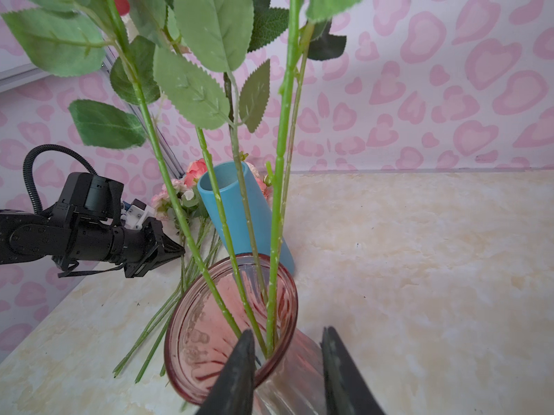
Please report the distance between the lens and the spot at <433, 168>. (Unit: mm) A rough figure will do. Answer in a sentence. Relative to the camera, the spot at <433, 168> sits at a depth of 527mm.
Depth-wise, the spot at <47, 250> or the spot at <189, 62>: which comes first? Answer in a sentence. From the camera's viewpoint, the closer of the spot at <47, 250> and the spot at <189, 62> is the spot at <189, 62>.
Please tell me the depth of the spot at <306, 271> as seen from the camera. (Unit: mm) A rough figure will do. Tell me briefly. The depth of the spot at <306, 271> is 423mm.
